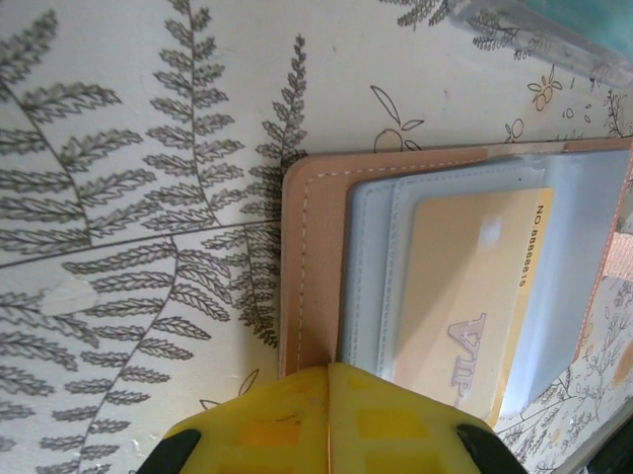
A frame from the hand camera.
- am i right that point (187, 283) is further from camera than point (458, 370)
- nope
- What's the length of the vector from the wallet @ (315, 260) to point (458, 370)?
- approx. 3 inches
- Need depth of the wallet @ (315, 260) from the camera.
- approx. 3 inches
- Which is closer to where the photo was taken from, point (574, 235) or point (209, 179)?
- point (209, 179)
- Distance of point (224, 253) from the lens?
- approx. 3 inches
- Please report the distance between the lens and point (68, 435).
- approx. 3 inches
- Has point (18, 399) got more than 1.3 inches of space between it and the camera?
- yep
